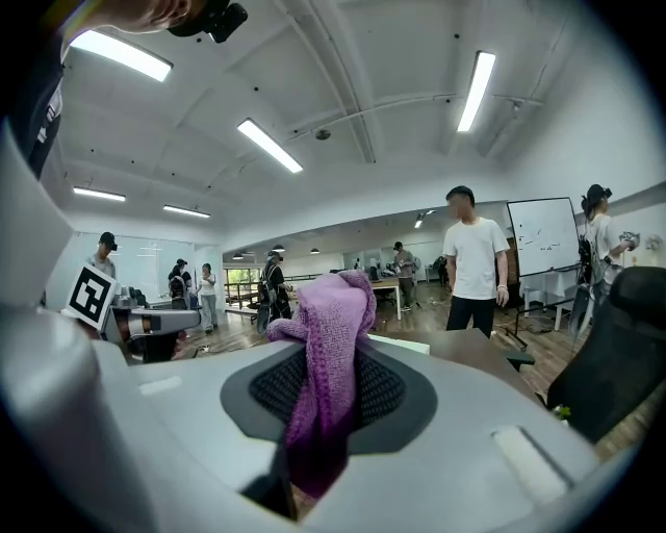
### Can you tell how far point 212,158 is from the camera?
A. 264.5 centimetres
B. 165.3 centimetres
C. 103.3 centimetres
A

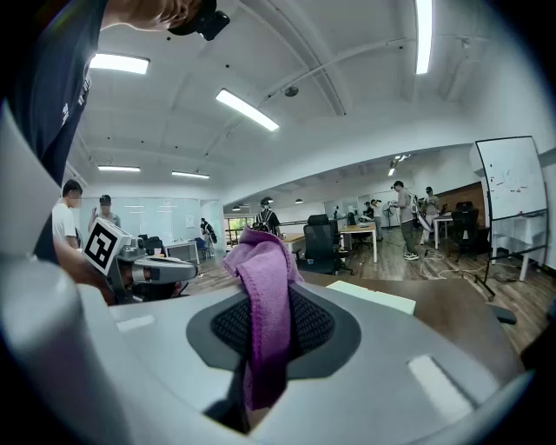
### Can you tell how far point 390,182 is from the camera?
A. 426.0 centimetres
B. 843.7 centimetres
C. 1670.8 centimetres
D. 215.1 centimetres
A

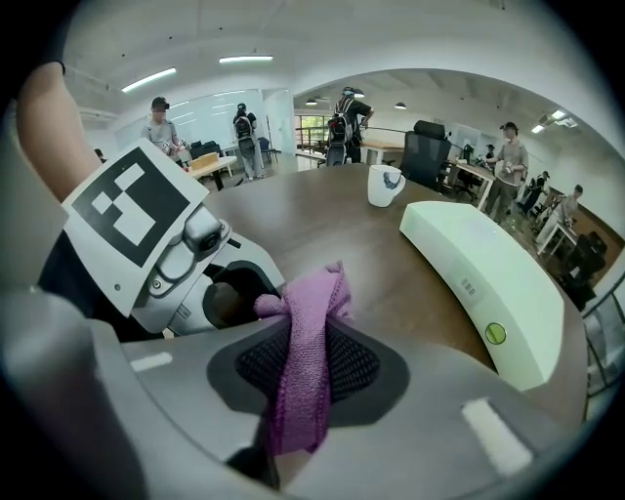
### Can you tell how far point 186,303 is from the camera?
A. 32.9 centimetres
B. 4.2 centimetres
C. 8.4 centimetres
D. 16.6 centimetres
C

